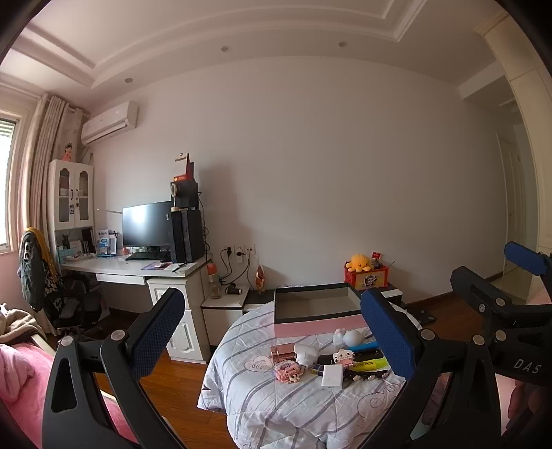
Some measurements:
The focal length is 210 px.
how far away is the point at <285, 370> from the camera in this shot
In m, please. Return JSON.
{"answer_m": 0.36}
In this image, is the point at <144, 273> over 0.9 meters away from the camera? Return JSON.
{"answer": true}
The point at <188, 193> and the point at <339, 208>: how much farther off is the second one (m)? Return JSON.
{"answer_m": 0.23}
How far is the point at <374, 258> from where the picture was taken (m)? Return JSON.
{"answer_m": 1.65}
From where this photo was taken, how far away is the point at <421, 249> (m)? Return JSON.
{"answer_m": 1.64}
Distance between the point at <188, 193> and the point at <339, 208> please
In m, please. Return JSON.
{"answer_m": 1.17}
quick q: the point at <196, 103> under 3 meters from the cam? Return JSON.
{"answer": true}
